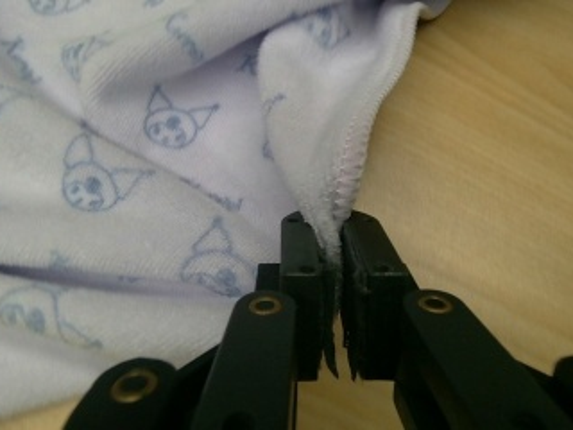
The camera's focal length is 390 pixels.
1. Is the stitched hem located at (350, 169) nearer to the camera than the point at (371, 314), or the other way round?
The point at (371, 314).
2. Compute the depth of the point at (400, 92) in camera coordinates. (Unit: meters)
0.162 meters.
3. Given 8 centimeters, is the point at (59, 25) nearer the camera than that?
Nope.
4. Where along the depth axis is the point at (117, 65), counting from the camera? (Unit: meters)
0.137 meters.
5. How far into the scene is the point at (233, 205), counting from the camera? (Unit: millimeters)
136 millimeters.
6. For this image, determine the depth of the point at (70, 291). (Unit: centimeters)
11.6 centimeters.
